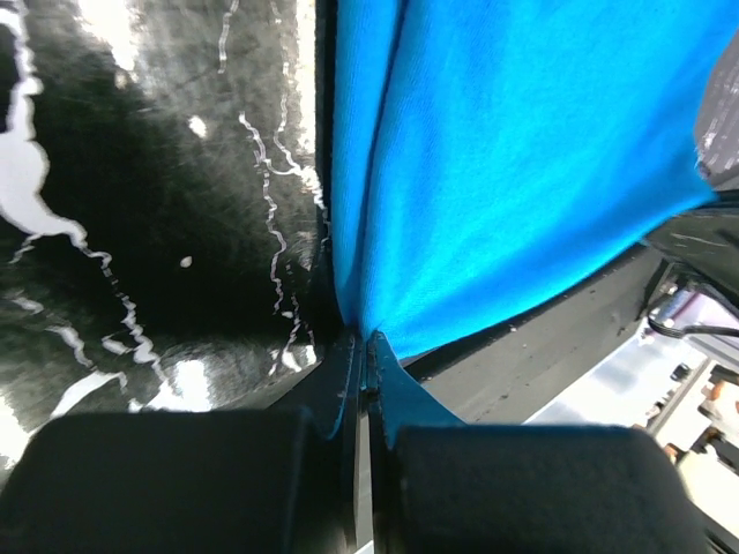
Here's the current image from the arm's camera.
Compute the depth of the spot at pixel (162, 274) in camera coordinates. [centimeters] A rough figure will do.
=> The range from the camera to the spot at pixel (162, 274) is 10 centimeters.
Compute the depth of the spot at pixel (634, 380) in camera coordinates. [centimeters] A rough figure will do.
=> The range from the camera to the spot at pixel (634, 380) is 56 centimeters.
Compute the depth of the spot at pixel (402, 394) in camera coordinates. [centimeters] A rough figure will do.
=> The range from the camera to the spot at pixel (402, 394) is 9 centimeters.
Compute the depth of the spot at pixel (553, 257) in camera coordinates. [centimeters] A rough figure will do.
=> The range from the camera to the spot at pixel (553, 257) is 19 centimeters.
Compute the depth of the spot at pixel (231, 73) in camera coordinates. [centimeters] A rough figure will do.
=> The range from the camera to the spot at pixel (231, 73) is 9 centimeters.
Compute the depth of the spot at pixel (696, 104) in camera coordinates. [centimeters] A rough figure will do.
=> The range from the camera to the spot at pixel (696, 104) is 21 centimeters.
